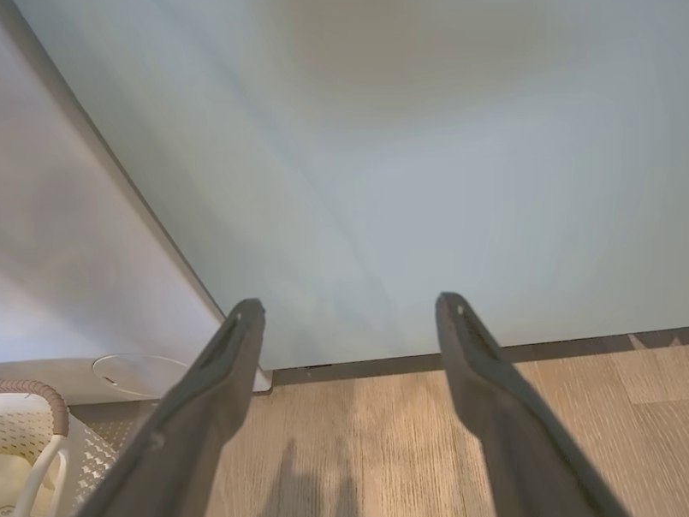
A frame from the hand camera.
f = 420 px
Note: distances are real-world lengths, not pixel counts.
What distance is there between pixel (412, 4) and pixel (186, 466)?
Answer:
approximately 180 millimetres
Please estimate how far pixel (435, 102) lies from pixel (531, 482).
Answer:
approximately 180 millimetres
Range to pixel (435, 102)?
Answer:
approximately 205 millimetres
How far into the scene is pixel (186, 466), counting from the camera?
Answer:
approximately 68 millimetres
Does pixel (617, 176) or pixel (279, 79) sit farther from the camera?
Answer:
pixel (617, 176)
How much further from the lens than pixel (531, 482) is pixel (412, 4)?
Answer:
approximately 107 millimetres
Along the viewing direction, how far away is pixel (620, 121)?
Answer:
approximately 217 millimetres
